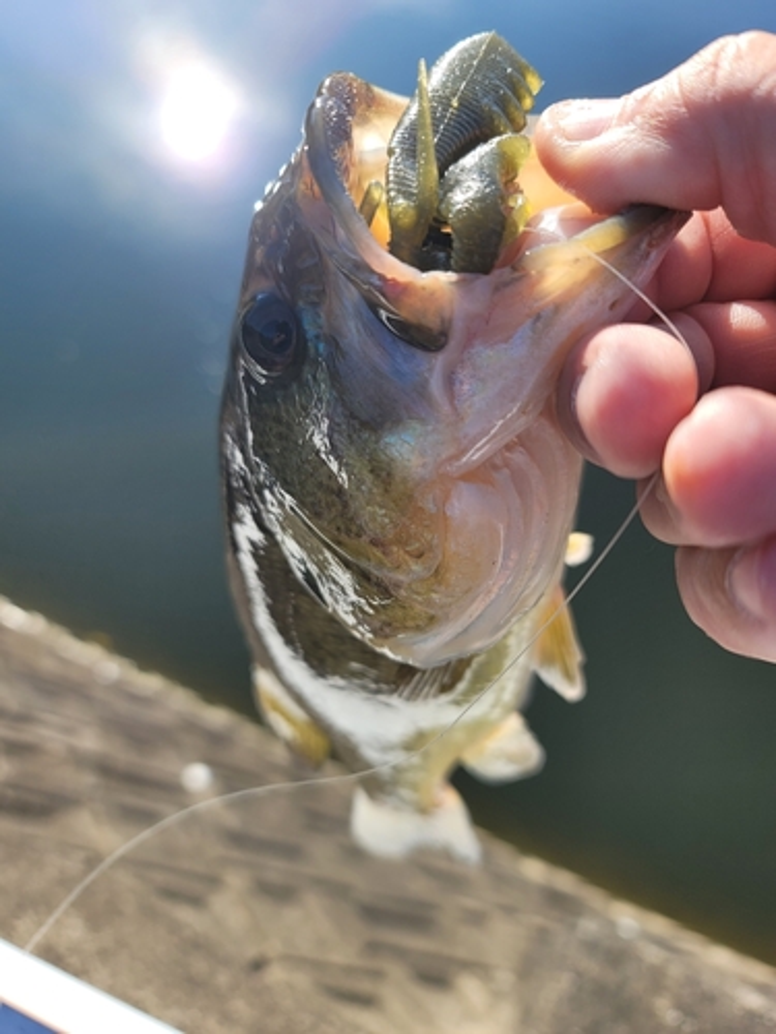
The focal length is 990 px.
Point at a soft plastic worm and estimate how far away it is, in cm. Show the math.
Position in the image: (452, 137)
Opposite edges: (423, 267), (495, 34)
Apparent size = √((495 − 423)² + (267 − 34)²) = 244 px
Real size ≈ 4.2 cm
Distance = focal length × real size / apparent size = 990 × 4.2 / 244 = 17.0 cm
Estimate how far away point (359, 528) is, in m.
0.193
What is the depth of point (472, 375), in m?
0.167
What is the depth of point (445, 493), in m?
0.182
